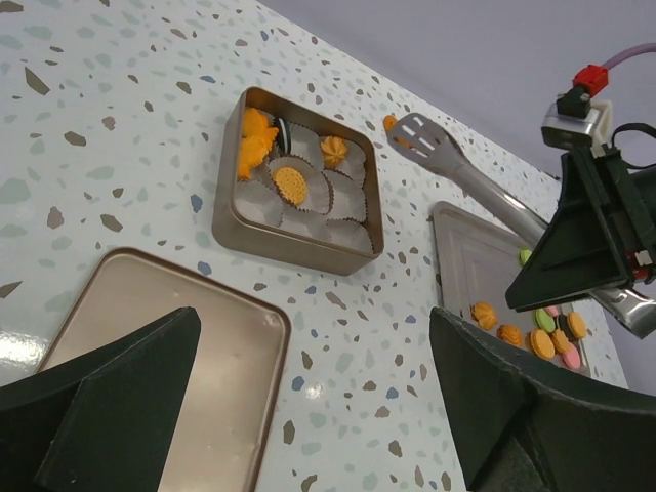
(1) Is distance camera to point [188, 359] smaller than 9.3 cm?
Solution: Nope
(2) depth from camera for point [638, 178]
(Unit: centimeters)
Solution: 27.3 cm
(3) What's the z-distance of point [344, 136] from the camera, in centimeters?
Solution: 52.5 cm
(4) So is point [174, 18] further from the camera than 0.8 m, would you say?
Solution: Nope
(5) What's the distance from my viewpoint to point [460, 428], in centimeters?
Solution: 11.4 cm
